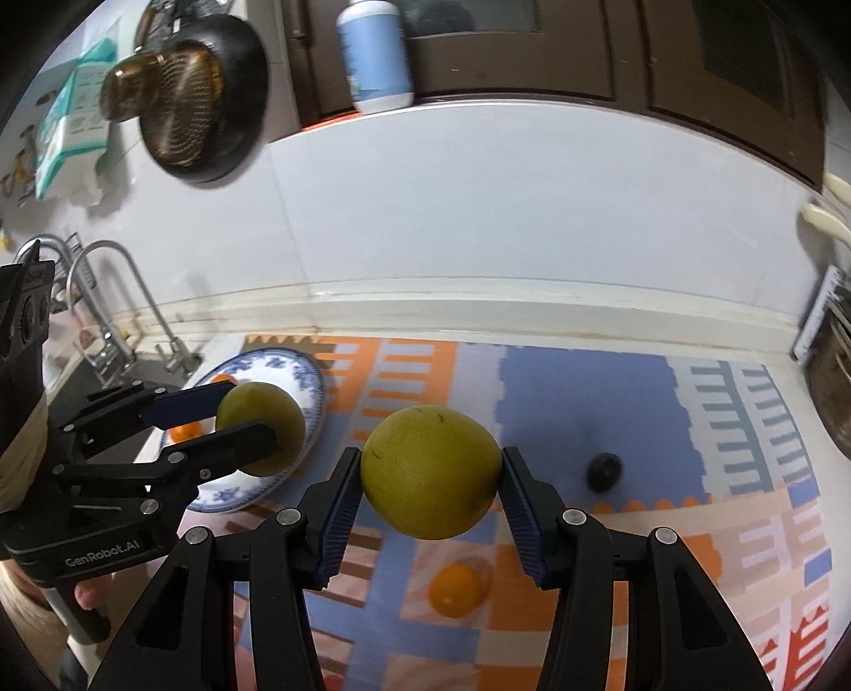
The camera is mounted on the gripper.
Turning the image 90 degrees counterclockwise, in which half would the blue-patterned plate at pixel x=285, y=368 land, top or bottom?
bottom
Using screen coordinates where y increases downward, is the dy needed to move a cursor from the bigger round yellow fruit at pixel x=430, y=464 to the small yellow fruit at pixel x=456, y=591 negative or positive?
positive
